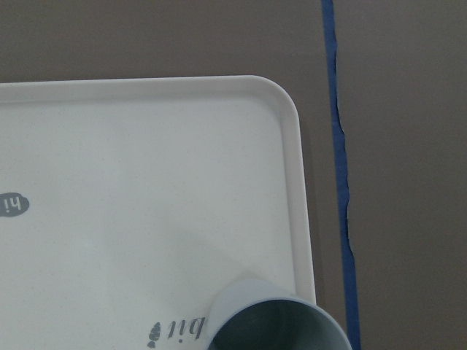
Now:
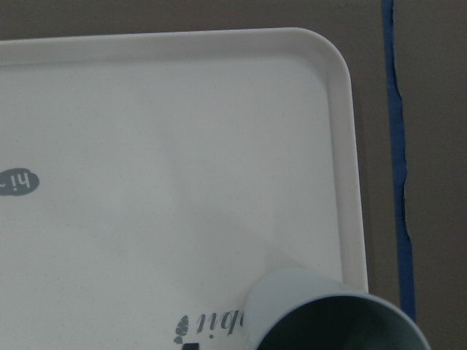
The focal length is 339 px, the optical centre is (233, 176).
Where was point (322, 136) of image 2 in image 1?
[277, 165]
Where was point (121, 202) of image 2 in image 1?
[102, 222]
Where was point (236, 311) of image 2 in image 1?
[203, 318]
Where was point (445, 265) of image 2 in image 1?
[383, 275]
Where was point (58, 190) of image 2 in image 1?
[46, 212]
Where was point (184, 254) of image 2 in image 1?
[156, 268]
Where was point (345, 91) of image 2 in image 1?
[295, 128]
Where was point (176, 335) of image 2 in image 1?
[150, 340]
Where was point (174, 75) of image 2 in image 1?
[150, 113]
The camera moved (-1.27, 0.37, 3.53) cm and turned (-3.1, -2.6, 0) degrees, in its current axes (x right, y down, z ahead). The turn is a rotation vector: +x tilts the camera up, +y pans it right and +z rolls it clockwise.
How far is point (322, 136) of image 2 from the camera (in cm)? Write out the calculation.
Same point in image 1: (277, 165)
Lens distortion: small
Without the rotation = (277, 165) rotated by (3.1, 2.6, 0) degrees = (293, 146)
Disparity in x = 293 − 322 = -29 px
Pixels from centre = 293 − 233 = 60 px
Depth = (focal length × move right − pixels from centre × move ahead) / disparity = (339 × (-1.27) − 60 × 3.53) / (-29) = (-430.53 − 211.8) / (-29) = -642.33 / (-29) = 22.1 cm
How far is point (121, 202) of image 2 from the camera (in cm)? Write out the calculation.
Same point in image 1: (102, 222)
Lens distortion: small
Without the rotation = (102, 222) rotated by (3.1, 2.6, 0) degrees = (120, 203)
Disparity in x = 120 − 121 = -1 px, too small to triangulate
Estimated depth ≈ 20.4 cm
